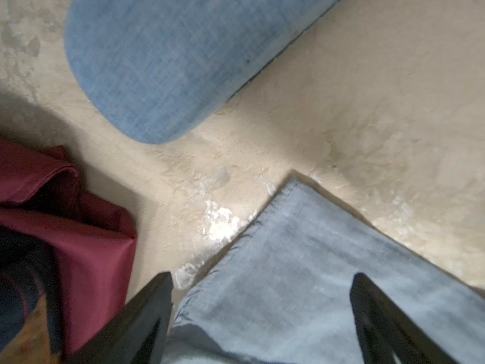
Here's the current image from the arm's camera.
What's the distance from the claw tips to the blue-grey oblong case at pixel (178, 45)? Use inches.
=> 3.6 inches
